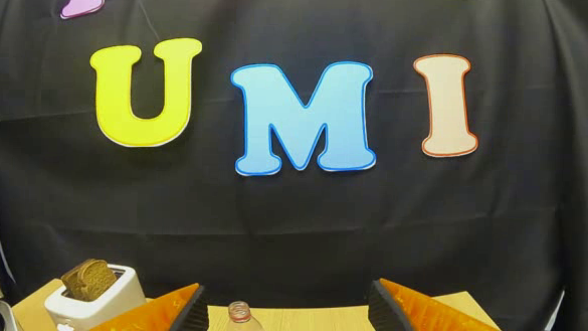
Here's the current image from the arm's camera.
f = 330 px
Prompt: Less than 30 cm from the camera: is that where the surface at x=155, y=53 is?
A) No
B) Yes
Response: A

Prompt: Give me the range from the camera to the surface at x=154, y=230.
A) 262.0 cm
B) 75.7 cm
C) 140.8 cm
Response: B

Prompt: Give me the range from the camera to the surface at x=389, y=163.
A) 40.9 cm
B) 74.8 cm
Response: B

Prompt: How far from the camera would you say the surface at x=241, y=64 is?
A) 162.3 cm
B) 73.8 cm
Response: B

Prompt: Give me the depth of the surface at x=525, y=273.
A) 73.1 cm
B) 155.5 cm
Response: A

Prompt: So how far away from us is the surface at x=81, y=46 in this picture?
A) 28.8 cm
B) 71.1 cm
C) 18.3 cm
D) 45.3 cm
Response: B

